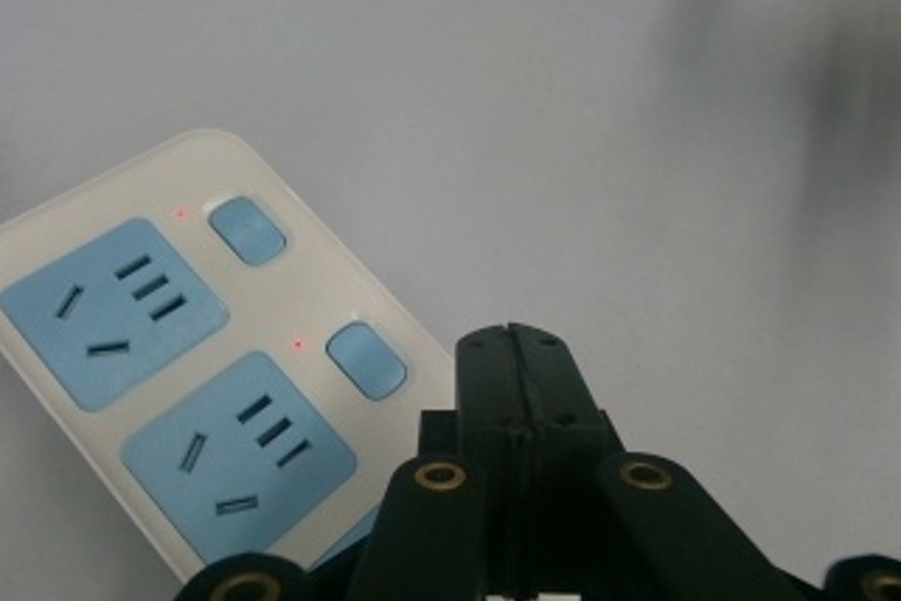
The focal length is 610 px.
Looking at this photo, what's the depth of the small blue switch at (x=360, y=352)?
A: 25 cm
B: 14 cm
-> B: 14 cm
What does the small blue switch at (x=360, y=352) measure across? A rough figure will do.
-> 1 cm.
The small blue switch at (x=360, y=352), length end to end?
A: 2 cm
B: 3 cm
-> A: 2 cm
